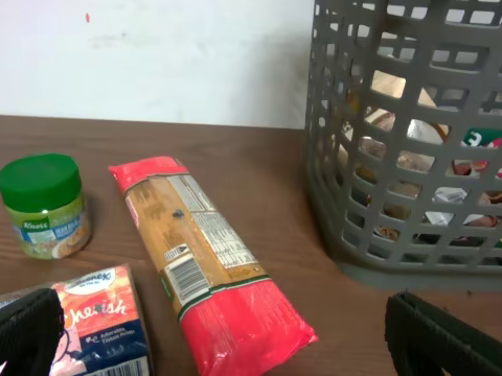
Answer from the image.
Q1. If the robot turns its camera a little to the right, does the long multicoloured tissue pack at [104, 349] move toward the middle of the view?
A1. No

Q2. Suppose the long multicoloured tissue pack at [104, 349] and a cup placed at the exact middle of the image trade positions. Which way does the cup travel, left or right?
A2. Left

Q3. Would sliding the jar at [39, 178] rightward in the image start closing the horizontal gap to the red pasta packet at [246, 329]?
A3. Yes

Q4. If a cloth were dragged sideways across the view toward the left, which would be the final one it met, the jar at [39, 178] or the red pasta packet at [246, 329]?
A4. The jar

